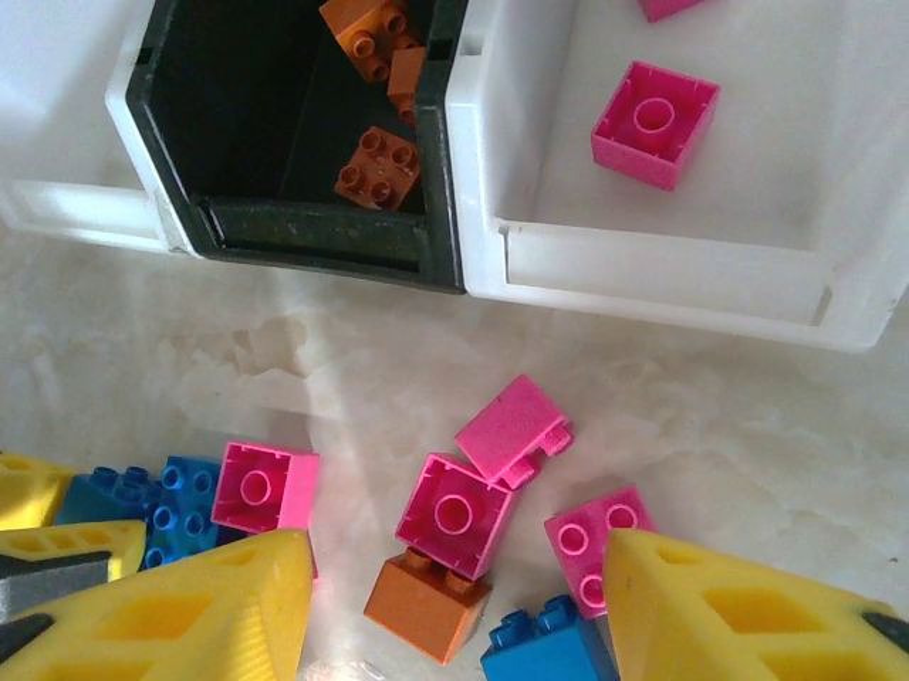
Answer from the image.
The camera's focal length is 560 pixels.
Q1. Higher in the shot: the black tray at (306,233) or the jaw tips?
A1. the black tray at (306,233)

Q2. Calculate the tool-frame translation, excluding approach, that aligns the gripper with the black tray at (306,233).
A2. 0.055 meters left, 0.020 meters up

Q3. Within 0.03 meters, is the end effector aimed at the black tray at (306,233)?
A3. no

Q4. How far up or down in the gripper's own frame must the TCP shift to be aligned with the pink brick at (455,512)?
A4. 0.060 meters down

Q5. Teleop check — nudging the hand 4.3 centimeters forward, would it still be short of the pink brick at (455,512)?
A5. yes

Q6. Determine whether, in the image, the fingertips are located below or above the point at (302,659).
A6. above

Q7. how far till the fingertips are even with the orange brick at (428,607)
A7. approx. 0.053 meters

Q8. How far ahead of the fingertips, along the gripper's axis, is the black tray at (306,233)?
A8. approx. 0.136 meters

